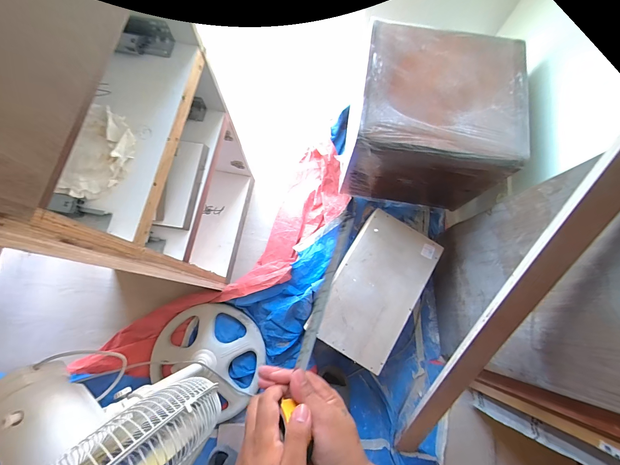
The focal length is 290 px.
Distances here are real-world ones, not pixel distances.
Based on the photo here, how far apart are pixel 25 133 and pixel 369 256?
2.942 feet

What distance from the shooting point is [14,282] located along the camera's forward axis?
3.767ft

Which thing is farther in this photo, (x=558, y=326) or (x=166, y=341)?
(x=166, y=341)

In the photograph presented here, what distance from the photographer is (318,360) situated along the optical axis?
108.3cm

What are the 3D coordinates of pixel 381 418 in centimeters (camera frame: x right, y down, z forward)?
(25.7, 67.2, 105.6)

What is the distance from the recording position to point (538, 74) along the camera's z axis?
92.9 centimetres

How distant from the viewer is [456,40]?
873 millimetres

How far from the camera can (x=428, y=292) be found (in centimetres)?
116.9

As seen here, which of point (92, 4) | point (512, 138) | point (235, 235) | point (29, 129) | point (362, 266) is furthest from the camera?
point (235, 235)

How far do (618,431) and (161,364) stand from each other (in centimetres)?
123.2

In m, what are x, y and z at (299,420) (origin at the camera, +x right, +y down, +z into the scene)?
(-0.011, 0.197, 0.307)

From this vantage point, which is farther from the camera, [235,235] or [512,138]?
[235,235]

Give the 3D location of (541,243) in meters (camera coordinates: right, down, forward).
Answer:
(0.431, 0.021, 0.545)

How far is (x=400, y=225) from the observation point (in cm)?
104.6

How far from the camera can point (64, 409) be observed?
17.79 inches

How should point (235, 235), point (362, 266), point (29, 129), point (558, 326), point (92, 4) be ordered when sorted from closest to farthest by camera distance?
1. point (29, 129)
2. point (92, 4)
3. point (558, 326)
4. point (362, 266)
5. point (235, 235)

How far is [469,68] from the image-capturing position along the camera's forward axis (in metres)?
0.857

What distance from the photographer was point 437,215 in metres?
1.250

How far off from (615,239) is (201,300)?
1.133 metres

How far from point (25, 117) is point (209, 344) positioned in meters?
0.940

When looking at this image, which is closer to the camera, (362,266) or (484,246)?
(484,246)

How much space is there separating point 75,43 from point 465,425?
1.402 m

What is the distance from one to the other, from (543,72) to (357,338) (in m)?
1.011
